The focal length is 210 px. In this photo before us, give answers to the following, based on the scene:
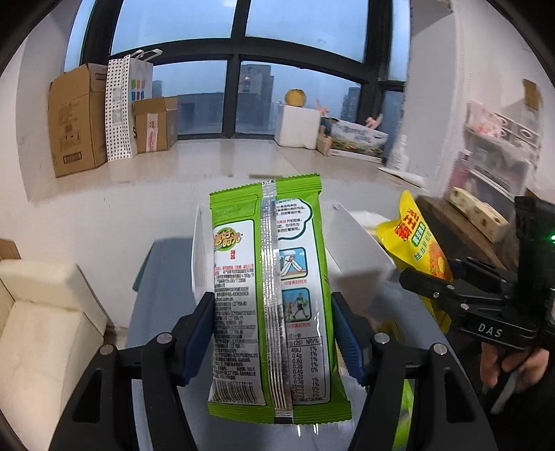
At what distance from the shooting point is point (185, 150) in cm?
68.4

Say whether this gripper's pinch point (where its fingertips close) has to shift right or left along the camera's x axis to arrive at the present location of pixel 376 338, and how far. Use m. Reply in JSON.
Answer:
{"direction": "right", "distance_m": 0.042}

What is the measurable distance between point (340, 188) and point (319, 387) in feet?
1.817

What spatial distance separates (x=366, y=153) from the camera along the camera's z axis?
0.838 meters

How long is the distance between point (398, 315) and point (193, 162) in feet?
2.113

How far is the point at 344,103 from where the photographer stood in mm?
939

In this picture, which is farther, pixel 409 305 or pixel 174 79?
pixel 174 79

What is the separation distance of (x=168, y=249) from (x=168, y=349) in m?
0.423

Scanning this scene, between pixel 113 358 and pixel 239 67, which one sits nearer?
pixel 113 358

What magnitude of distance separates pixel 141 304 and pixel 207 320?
0.301 m

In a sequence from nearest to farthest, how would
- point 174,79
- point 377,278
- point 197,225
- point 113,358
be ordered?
point 113,358, point 377,278, point 197,225, point 174,79

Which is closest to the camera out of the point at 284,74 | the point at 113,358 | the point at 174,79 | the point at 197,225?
the point at 113,358

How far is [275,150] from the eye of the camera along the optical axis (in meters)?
0.747

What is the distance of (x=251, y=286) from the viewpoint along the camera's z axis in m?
0.108

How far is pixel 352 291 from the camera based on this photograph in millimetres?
287

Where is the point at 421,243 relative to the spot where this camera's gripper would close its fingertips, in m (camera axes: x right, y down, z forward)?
(0.131, -0.032, 0.025)

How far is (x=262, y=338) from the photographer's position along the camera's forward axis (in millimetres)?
96

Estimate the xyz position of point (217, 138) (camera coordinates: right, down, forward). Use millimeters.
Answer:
(-258, -468, 881)

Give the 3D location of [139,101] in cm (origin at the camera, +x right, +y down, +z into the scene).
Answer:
(-47.6, -49.3, 52.2)

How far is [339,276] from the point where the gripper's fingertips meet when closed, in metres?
0.150

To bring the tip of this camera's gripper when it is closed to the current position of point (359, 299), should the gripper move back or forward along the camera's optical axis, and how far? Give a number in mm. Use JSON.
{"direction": "forward", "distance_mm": 181}

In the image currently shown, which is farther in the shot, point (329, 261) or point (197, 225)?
point (329, 261)

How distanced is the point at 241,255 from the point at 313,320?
0.052 meters

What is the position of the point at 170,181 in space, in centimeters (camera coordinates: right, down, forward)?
(-24.6, -13.9, 45.3)

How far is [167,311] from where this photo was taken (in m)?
0.309

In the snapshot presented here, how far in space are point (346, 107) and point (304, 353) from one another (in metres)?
1.223

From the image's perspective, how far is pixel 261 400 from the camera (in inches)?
3.33
